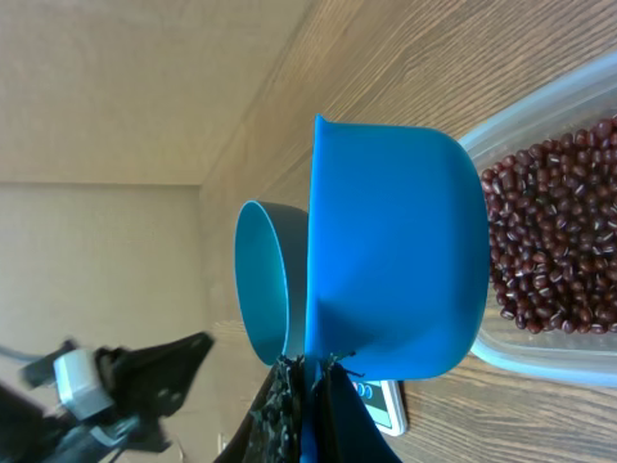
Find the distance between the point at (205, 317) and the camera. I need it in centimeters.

It's about 114.9 centimeters away.

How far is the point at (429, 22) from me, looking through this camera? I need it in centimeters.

Looks like 31.9 centimeters.

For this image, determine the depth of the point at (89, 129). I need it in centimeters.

Close to 72.8 centimeters.

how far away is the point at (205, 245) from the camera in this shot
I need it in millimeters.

The depth is 1134 millimeters.

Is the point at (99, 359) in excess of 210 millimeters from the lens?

Yep.

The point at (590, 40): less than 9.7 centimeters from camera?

Nope.

